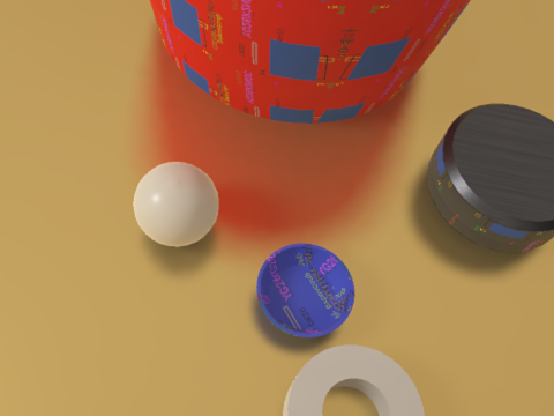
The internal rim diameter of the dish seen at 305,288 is 47 mm.
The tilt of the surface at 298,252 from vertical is 24°.
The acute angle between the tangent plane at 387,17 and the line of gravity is 6°.
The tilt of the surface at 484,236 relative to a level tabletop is 90°.
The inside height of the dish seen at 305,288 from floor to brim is 12 mm.
